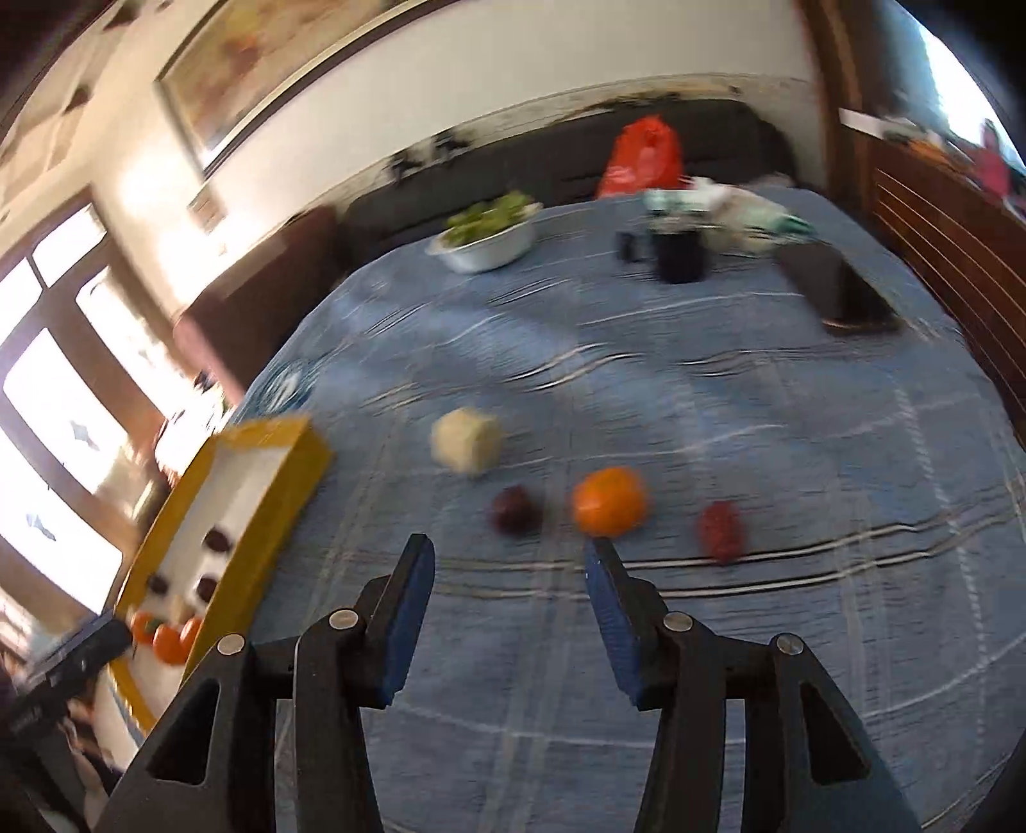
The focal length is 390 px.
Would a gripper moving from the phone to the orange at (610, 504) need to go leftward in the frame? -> yes
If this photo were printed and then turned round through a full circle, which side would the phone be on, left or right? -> right
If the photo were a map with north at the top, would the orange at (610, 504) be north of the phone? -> no
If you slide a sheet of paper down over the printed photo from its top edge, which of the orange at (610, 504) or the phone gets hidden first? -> the phone
